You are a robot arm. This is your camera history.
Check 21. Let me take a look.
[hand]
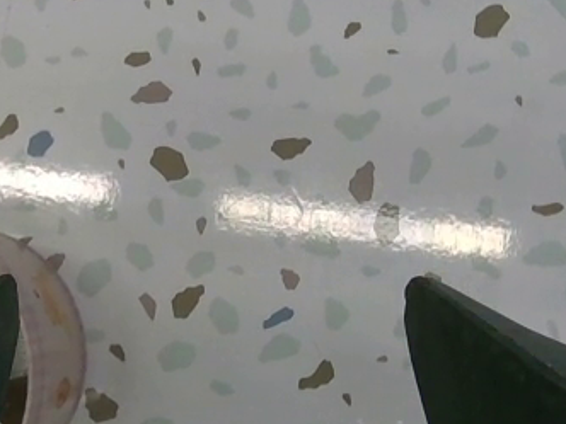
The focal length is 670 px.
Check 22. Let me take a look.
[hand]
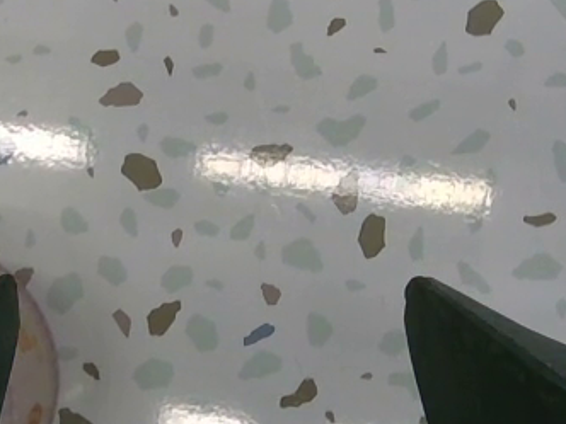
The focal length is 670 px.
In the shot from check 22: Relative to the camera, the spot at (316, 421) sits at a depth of 0.314 m.
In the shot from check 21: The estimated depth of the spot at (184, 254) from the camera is 0.334 m.
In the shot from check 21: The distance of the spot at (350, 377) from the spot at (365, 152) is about 0.109 m.
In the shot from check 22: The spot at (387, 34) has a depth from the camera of 0.317 m.
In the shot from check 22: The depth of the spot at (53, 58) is 0.318 m.
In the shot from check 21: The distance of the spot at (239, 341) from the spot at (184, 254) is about 0.051 m.
